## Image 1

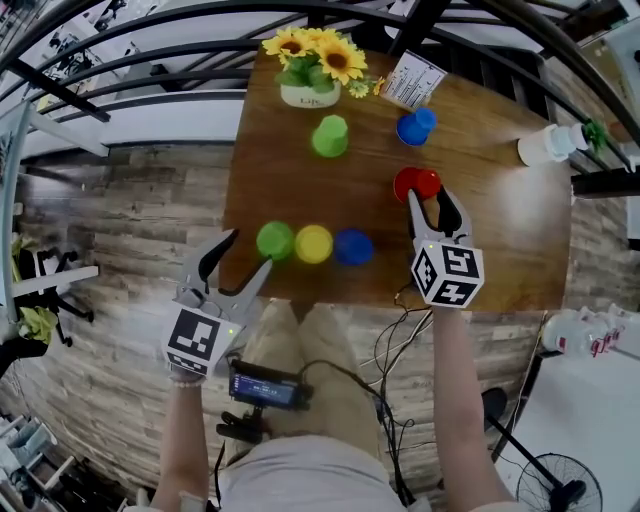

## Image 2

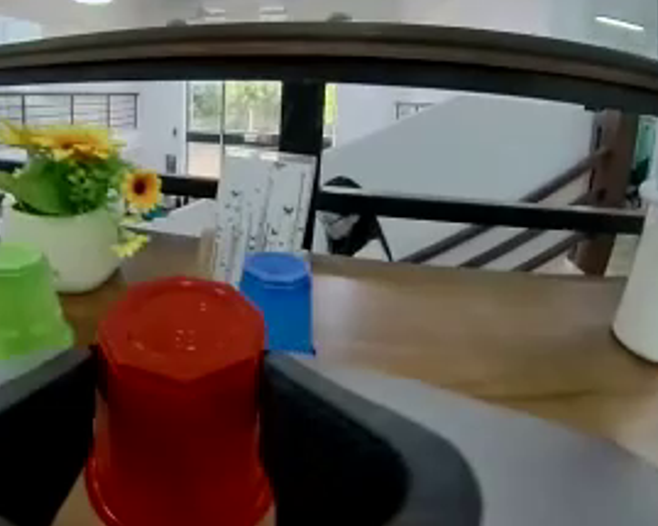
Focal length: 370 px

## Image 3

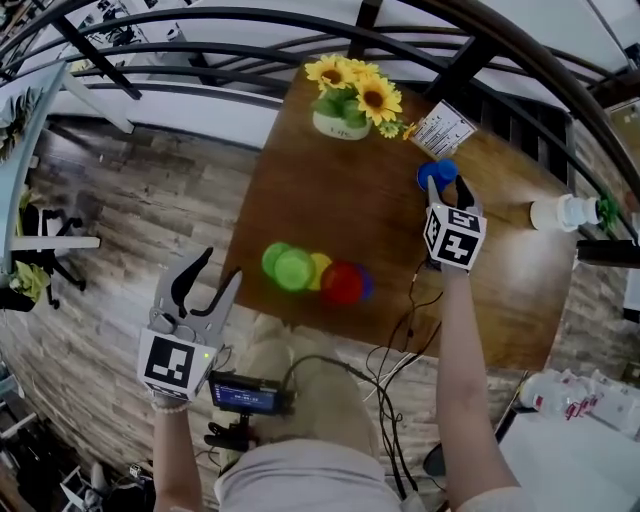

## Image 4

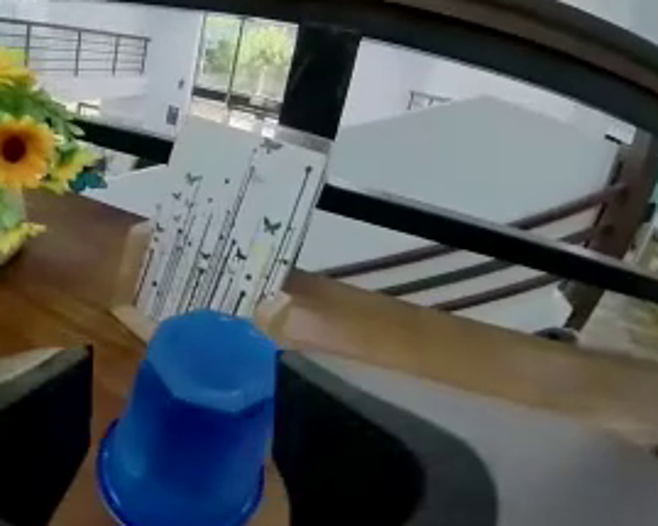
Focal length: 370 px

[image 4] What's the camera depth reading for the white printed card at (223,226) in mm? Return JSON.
{"result_mm": 188}
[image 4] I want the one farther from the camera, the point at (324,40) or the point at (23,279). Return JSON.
{"result": "point at (324,40)"}
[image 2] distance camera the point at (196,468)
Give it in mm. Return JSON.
{"result_mm": 112}
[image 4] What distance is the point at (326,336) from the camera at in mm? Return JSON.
{"result_mm": 272}
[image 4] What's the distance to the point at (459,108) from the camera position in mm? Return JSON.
{"result_mm": 1761}
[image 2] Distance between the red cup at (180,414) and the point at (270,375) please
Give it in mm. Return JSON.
{"result_mm": 28}
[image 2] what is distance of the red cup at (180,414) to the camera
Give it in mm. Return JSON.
{"result_mm": 102}
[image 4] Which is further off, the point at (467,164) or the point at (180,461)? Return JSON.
{"result": "point at (467,164)"}
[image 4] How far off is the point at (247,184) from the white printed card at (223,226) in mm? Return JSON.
{"result_mm": 26}
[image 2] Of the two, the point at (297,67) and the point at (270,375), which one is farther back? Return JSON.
{"result": "point at (297,67)"}
